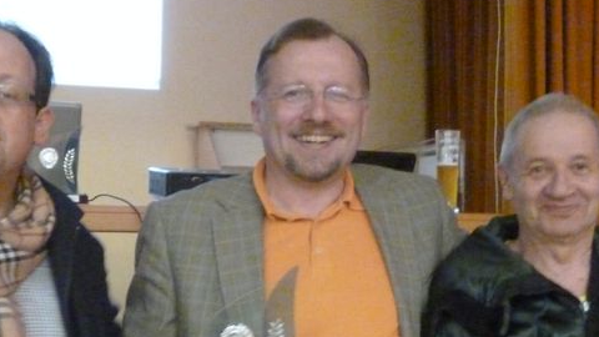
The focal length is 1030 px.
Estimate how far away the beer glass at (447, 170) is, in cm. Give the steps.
Opposite edges: (453, 128), (456, 213)
Physical size ~ 24.2 cm
Size in pixels = sqrt((456 - 453)**2 + (213 - 128)**2) = 85 px
Distance from the camera = focal length * physical size / size in pixels = 1030 * 24.2 / 85 = 293.2 cm
